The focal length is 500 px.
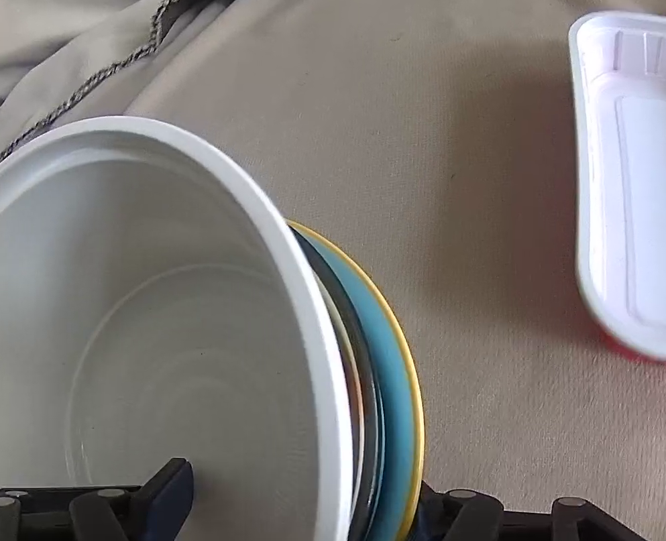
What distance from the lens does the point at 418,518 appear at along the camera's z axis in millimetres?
89

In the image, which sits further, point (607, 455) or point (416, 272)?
point (416, 272)

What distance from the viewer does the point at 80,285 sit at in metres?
0.130

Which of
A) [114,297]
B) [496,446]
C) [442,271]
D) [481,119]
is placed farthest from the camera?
[481,119]

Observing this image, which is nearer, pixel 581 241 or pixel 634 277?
pixel 581 241

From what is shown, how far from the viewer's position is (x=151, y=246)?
0.409 ft

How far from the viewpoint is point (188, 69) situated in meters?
0.366

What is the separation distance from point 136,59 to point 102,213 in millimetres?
379

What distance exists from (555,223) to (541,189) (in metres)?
0.018

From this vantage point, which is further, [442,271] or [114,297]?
[442,271]

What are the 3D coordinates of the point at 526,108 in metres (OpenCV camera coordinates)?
(0.097, -0.083, 0.229)

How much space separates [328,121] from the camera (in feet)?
0.893

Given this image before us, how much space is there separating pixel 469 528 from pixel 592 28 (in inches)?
8.85

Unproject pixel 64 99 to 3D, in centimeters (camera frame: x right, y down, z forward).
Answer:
(-27.9, -19.6, 46.3)

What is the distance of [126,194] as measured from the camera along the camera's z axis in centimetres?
11.5

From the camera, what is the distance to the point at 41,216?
117 mm

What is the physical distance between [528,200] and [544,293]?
45 mm

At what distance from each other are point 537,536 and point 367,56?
0.929 ft

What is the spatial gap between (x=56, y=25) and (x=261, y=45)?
1.036 feet

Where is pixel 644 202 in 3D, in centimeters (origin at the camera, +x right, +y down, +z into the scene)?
(13.1, -3.4, 18.0)

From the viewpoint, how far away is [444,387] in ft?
0.589

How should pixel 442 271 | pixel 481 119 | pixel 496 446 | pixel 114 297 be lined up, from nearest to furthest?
pixel 114 297 → pixel 496 446 → pixel 442 271 → pixel 481 119

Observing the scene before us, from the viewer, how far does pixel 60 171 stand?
0.367 ft
